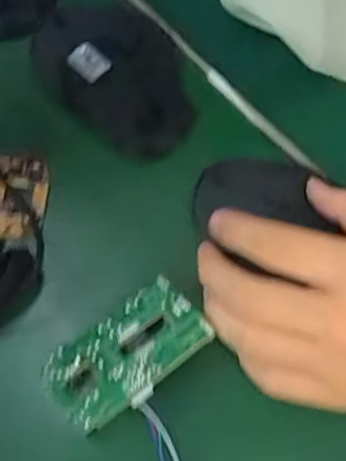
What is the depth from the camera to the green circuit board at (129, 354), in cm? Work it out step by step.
Opposite edges: (59, 404), (196, 307)
Actual size parallel to the image plane: about 8.0 cm
Size in the image = sqrt((196 - 59)^2 + (404 - 307)^2) = 168 px
Focal length: about 610 px
Depth = focal length * actual size / size in the image = 610 * 8.0 / 168 = 29.0 cm
